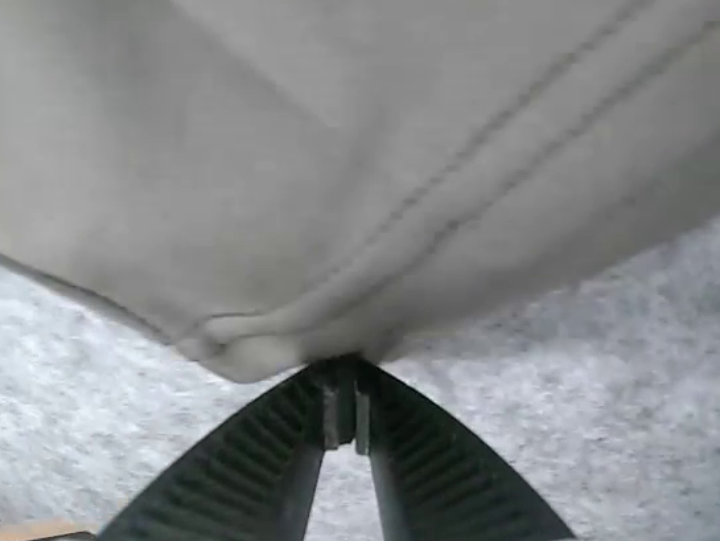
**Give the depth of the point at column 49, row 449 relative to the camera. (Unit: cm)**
17.2 cm.

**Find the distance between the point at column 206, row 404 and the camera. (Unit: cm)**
15.0 cm.

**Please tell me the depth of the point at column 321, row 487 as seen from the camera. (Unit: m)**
0.160 m.

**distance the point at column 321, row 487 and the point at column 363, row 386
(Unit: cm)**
5.4 cm.

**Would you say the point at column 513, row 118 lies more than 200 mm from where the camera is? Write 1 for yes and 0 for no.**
0

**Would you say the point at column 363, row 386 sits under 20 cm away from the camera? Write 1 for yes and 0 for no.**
1

